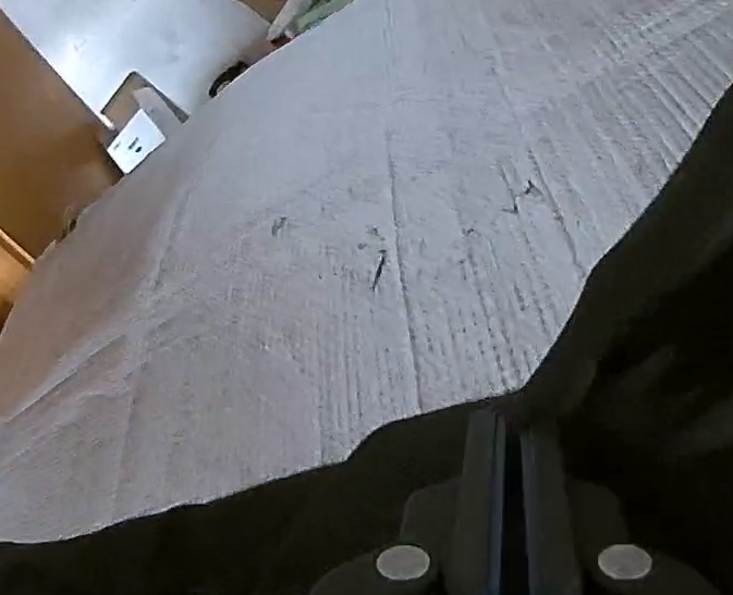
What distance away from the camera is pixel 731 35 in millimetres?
245

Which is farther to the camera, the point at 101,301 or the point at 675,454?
the point at 101,301

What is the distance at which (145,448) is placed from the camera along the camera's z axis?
1.117 feet

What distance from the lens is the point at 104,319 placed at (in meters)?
0.498

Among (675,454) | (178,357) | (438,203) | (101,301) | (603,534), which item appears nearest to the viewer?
(603,534)

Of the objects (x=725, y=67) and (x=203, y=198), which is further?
(x=203, y=198)

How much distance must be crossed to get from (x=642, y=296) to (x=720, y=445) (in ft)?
0.155

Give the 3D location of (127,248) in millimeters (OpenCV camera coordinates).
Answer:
(-213, -39, 561)

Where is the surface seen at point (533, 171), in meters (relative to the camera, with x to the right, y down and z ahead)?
(0.070, -0.054, 0.273)

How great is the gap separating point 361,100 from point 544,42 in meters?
0.141

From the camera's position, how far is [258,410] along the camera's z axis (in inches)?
11.61

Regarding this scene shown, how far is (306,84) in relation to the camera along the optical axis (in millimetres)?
526

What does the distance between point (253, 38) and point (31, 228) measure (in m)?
0.686

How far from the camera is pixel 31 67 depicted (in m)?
1.436

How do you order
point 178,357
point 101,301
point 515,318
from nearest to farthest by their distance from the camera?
point 515,318
point 178,357
point 101,301

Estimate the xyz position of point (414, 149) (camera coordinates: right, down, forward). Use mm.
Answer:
(24, -78, 347)

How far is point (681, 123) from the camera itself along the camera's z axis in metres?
0.233

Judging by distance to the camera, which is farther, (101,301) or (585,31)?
(101,301)

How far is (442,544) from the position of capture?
0.089m

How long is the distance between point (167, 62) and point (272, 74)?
1.072 meters

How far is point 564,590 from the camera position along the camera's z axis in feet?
0.246

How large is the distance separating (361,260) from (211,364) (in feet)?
0.332

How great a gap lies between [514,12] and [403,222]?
177mm
